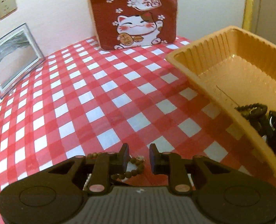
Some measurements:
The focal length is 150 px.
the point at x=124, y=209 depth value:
47 millimetres
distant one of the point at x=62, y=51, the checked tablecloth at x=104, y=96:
the point at x=62, y=51
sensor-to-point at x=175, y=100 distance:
238 millimetres
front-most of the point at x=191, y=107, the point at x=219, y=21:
the point at x=191, y=107
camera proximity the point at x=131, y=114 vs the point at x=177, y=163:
the point at x=177, y=163
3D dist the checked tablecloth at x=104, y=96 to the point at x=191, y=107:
151 millimetres
